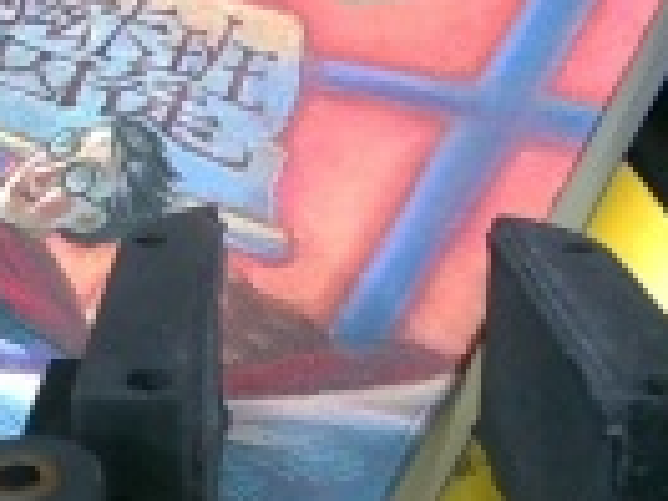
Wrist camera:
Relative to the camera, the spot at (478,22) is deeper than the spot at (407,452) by 29 millimetres.
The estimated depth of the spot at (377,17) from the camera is 129 millimetres.
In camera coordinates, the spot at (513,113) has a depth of 113 millimetres.
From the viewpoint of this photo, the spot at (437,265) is 103 millimetres away.
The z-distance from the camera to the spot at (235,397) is 99 millimetres.
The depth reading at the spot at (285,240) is 111 millimetres.
